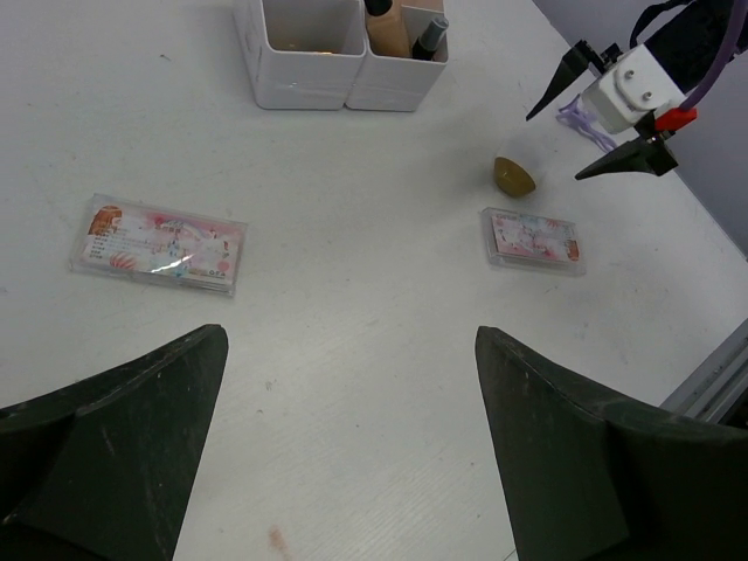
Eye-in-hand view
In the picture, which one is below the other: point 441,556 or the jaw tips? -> point 441,556
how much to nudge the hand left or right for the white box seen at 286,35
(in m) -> left by 0.071 m
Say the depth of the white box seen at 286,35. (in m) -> approx. 0.428 m
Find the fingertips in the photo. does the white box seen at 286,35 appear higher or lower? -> higher
